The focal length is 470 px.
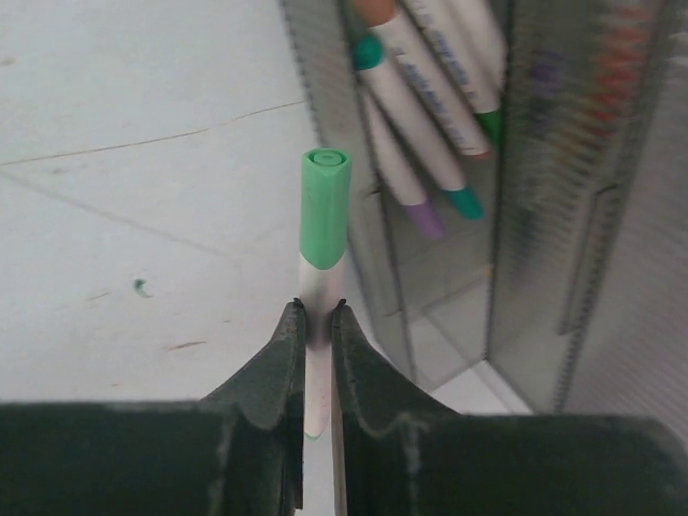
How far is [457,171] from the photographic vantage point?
23.4cm

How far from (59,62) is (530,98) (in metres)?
0.157

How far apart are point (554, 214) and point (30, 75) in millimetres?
185

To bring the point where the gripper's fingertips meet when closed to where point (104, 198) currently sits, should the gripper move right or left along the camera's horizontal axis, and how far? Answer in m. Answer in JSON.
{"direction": "left", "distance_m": 0.087}

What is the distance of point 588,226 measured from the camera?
15.6 cm

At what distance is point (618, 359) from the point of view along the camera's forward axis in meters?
0.167

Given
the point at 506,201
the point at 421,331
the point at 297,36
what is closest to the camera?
the point at 297,36

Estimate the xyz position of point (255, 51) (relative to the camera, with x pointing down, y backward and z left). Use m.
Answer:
(-0.079, -0.174, 0.034)

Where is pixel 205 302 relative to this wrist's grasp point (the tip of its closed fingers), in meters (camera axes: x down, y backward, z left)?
(0.006, -0.082, 0.062)

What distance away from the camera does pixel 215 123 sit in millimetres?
183

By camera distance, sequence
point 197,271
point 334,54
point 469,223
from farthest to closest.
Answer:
point 469,223
point 197,271
point 334,54

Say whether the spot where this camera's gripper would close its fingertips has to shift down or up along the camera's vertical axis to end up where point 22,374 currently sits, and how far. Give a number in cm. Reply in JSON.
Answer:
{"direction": "down", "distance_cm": 3.7}

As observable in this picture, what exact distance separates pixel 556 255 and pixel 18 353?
23.0 cm

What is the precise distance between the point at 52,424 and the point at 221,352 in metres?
0.233

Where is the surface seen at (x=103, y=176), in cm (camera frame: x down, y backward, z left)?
(-3.1, -17.4, 9.3)

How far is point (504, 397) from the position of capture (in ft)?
0.866

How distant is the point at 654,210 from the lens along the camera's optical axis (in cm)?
13.0

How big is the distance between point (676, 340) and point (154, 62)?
0.627 ft

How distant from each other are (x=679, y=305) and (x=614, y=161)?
4.5cm

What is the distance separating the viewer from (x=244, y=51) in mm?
172

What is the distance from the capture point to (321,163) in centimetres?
11.2

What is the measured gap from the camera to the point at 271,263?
0.237 metres

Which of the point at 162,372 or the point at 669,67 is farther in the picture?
the point at 162,372

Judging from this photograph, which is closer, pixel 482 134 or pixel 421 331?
pixel 482 134

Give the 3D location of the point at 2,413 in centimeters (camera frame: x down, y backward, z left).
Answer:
(1.1, -3.3, 2.5)

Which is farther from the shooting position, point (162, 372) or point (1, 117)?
point (162, 372)

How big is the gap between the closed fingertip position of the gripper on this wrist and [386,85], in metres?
0.097
